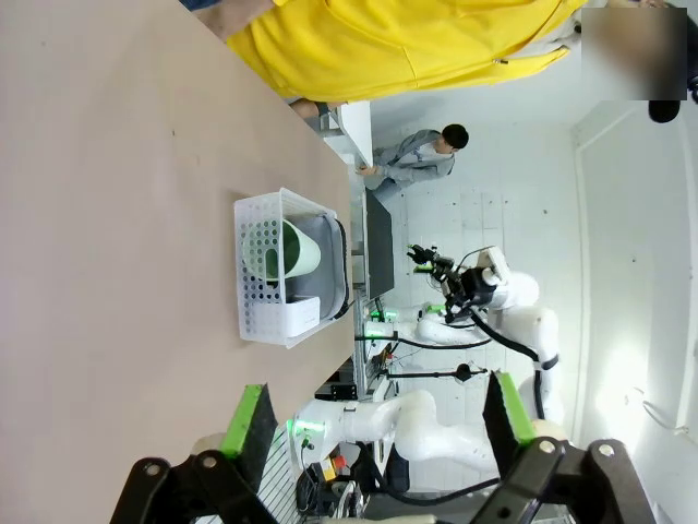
Next: the cup at 297,251 or the point at 191,248, which is closer to the camera? Tell me briefly.
Answer: The point at 191,248, it seems.
What depth would a depth sensor at the camera report for the white box at 300,317? Tell me briefly.
Answer: Maybe 57.8 cm.
Say which is more distant from the camera: the basket at 263,317 or the point at 600,166. Tell me briefly.
Answer: The farther one is the point at 600,166.
Would you say the point at 188,83 lies more than 20 cm from where the camera is?
Answer: yes
